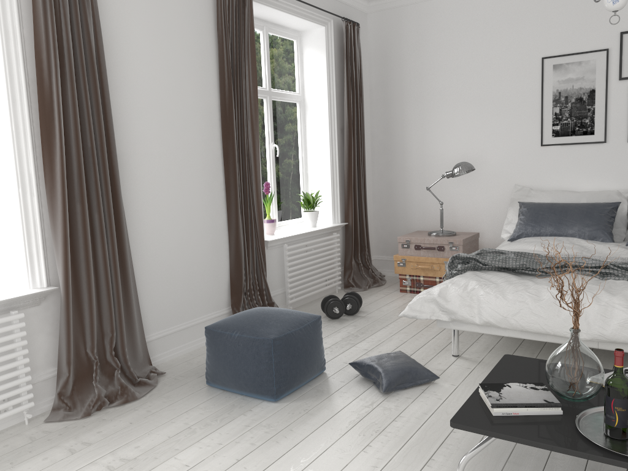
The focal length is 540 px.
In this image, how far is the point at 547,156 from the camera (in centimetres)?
512

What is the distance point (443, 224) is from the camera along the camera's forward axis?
17.3 feet

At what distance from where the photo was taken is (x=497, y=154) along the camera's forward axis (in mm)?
5366

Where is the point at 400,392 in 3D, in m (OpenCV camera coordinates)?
(0.48, 0.88, 3.03)

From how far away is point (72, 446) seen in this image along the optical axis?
8.47 ft

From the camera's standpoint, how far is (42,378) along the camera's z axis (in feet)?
9.73

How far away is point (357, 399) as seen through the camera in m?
2.96

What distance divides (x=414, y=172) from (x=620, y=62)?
2109mm

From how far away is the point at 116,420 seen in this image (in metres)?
2.84

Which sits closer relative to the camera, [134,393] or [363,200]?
[134,393]

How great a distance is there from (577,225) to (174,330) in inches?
129

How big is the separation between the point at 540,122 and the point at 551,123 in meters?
0.09

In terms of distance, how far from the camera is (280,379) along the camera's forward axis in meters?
2.96

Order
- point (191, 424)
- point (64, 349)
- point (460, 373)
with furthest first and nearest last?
1. point (460, 373)
2. point (64, 349)
3. point (191, 424)

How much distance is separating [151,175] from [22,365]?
138 centimetres

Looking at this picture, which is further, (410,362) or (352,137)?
(352,137)

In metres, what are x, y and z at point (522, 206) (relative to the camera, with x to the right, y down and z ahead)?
(1.87, -0.26, 4.87)

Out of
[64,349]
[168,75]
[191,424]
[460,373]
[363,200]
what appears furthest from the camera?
[363,200]

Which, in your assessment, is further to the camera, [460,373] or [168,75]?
[168,75]

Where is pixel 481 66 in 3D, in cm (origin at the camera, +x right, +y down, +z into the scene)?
(164, -166, 534)

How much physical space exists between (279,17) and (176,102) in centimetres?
171

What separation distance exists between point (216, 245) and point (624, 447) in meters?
2.96

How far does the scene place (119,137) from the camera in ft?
11.0
